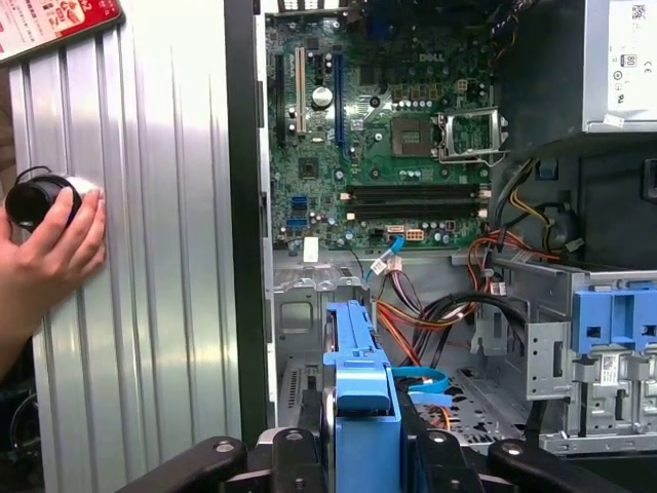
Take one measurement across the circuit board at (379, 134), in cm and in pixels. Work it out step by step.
Physical size ≈ 21.9 cm
Edges: (379, 39), (379, 247)
Size in the image = 247 - 39 = 208 px
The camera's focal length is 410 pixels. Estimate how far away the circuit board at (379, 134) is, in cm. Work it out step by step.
Depth = focal length × physical size / size in the image = 410 × 21.9 / 208 = 43.2 cm
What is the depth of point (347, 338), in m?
0.190
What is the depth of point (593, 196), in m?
0.430
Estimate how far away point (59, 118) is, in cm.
43.5
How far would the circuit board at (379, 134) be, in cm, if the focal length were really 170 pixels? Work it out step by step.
Depth = focal length × physical size / size in the image = 170 × 21.9 / 208 = 17.9 cm
